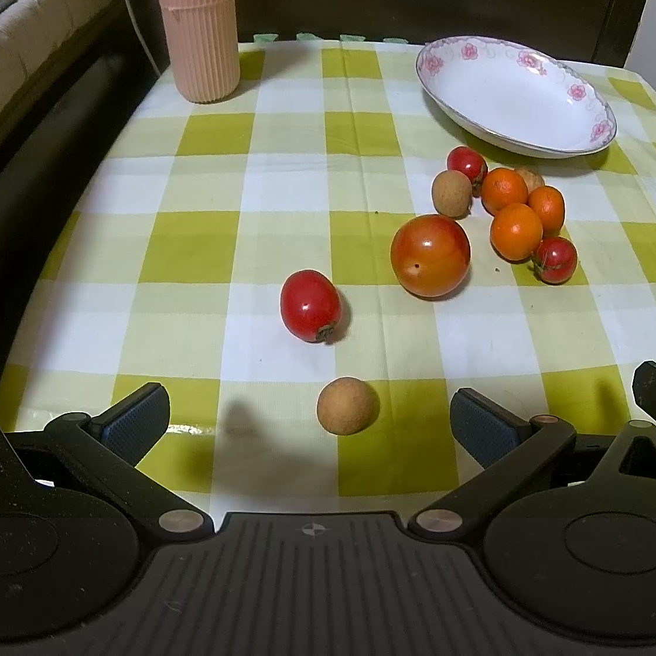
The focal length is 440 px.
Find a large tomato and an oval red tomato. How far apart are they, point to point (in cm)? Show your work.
Large tomato: pixel (429, 252), depth ≈ 21.6 cm
Oval red tomato: pixel (312, 310), depth ≈ 20.7 cm
Offset across the image ≈ 6.6 cm
Depth offset = 21.6 - 20.7 = 0.9 cm
Distance = sqrt(offset across the image^2 + depth offset^2) = sqrt(6.6^2 + 0.9^2) = 6.7 cm
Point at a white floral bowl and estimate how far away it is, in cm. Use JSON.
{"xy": [507, 94], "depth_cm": 35.3}
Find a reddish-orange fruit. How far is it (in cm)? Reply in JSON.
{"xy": [513, 231], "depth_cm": 24.1}
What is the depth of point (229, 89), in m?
0.35
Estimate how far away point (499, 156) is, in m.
0.31
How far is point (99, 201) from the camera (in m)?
0.28
